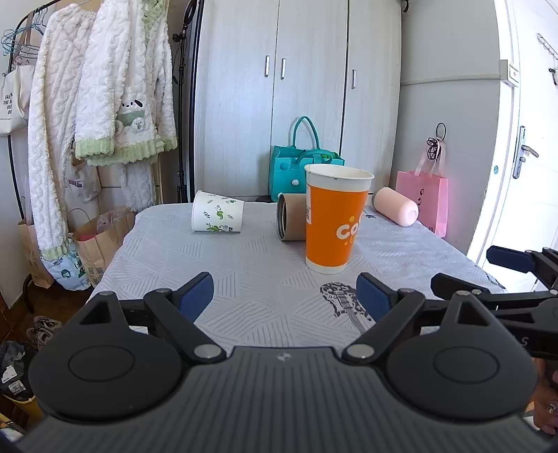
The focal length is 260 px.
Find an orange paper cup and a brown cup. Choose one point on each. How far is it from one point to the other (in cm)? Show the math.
Orange paper cup: pixel (333, 218), depth ≈ 30.8 cm
Brown cup: pixel (291, 217), depth ≈ 39.0 cm
Offset across the image ≈ 4.7 cm
Depth offset = 39.0 − 30.8 = 8.2 cm
Straight-line distance = √(offset across the image² + depth offset²) = √(4.7² + 8.2²) = 9.5 cm
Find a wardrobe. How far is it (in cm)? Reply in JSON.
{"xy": [296, 87], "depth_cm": 106.7}
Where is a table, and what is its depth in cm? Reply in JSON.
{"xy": [244, 265], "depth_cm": 34.9}
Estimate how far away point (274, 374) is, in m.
0.051
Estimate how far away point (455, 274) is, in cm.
34.9
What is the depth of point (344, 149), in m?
1.239
